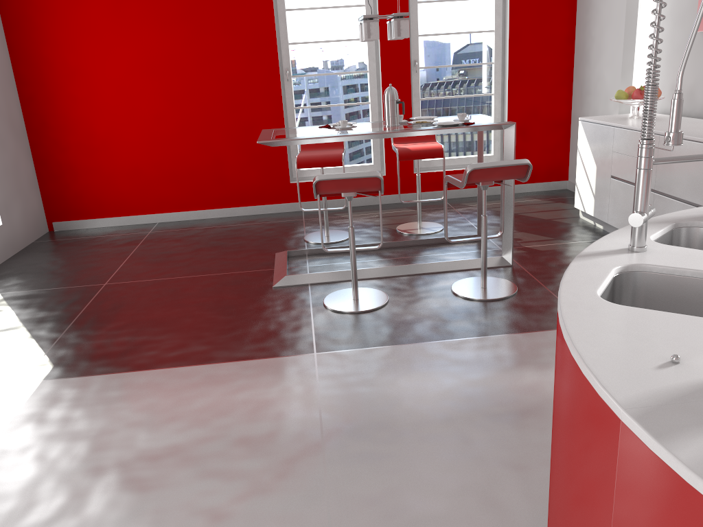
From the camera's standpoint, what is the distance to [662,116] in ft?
16.0

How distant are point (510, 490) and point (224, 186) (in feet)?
15.8

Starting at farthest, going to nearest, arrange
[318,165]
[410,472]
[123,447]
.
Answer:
[318,165] > [123,447] > [410,472]

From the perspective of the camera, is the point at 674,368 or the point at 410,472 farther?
the point at 410,472

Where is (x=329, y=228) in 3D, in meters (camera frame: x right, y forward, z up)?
(-0.21, 5.65, 0.33)

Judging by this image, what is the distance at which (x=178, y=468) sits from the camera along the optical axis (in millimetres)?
2340

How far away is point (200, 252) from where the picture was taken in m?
5.14

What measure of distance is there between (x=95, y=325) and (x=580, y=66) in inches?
201

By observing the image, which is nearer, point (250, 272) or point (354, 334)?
point (354, 334)

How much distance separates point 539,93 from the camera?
628 cm

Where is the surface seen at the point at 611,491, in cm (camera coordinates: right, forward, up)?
(44, 104, -39)

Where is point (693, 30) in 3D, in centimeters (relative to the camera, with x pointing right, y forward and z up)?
(79, 140, 54)

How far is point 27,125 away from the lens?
5906mm

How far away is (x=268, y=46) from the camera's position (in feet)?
19.3

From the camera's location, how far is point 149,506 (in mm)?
2140

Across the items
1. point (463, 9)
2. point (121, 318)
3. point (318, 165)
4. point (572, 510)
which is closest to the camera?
point (572, 510)

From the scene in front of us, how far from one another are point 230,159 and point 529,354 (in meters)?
4.08

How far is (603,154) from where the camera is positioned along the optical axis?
4832 mm

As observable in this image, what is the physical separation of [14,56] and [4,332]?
10.7ft

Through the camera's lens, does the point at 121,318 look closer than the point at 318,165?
Yes

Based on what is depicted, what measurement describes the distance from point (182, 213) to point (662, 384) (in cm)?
577

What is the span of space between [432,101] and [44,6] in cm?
380

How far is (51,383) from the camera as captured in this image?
307cm
